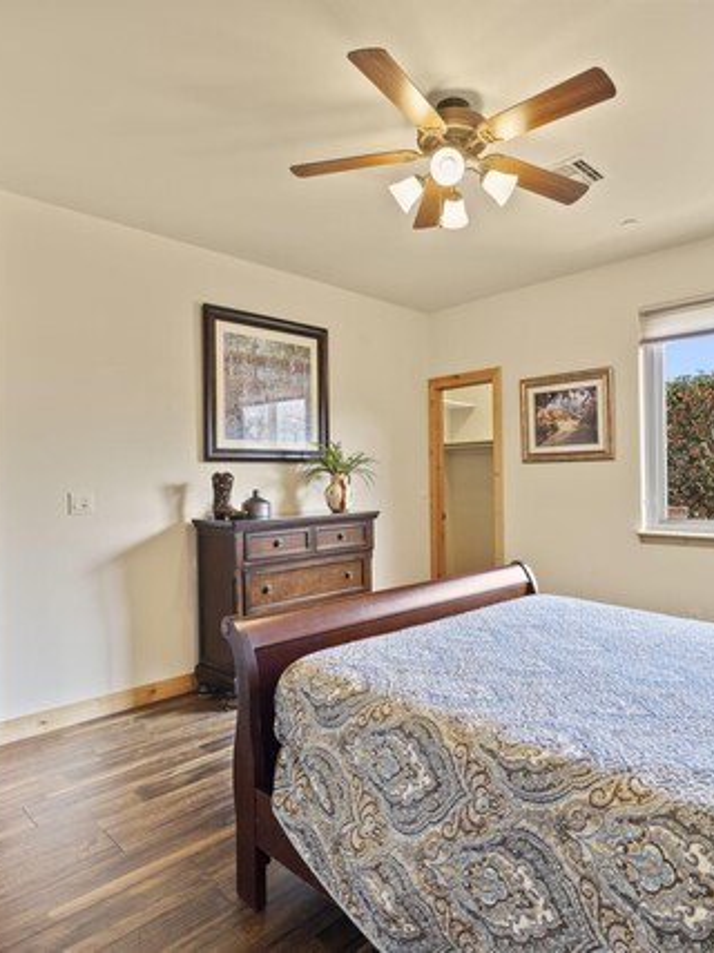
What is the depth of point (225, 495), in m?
3.65
